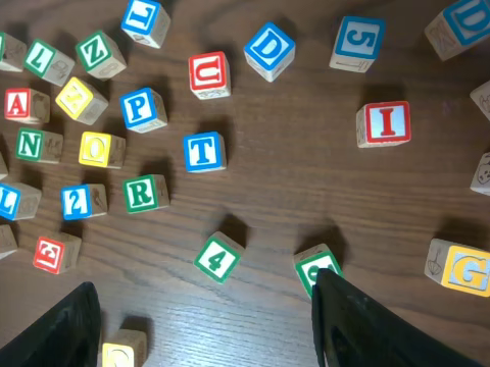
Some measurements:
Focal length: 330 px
Q: From the yellow block at column 471, row 264, is the gripper toward the right or left edge of the image?
A: left
Q: Is the yellow cube at column 81, row 101 situated within 500 mm of the tips of the gripper's fingers, straight-line?
A: yep
Q: Should a helper move the red-lettered cube at column 382, row 117 left or right, as seen here, to put it in line with the gripper?
A: left
Q: is the yellow cube at column 81, row 101 down or up from the yellow block at column 471, row 264 in the frame
A: up
Q: The red-lettered cube at column 382, row 117 is the goal: which vertical direction on screen gets the yellow block at column 471, row 264 there?
A: up
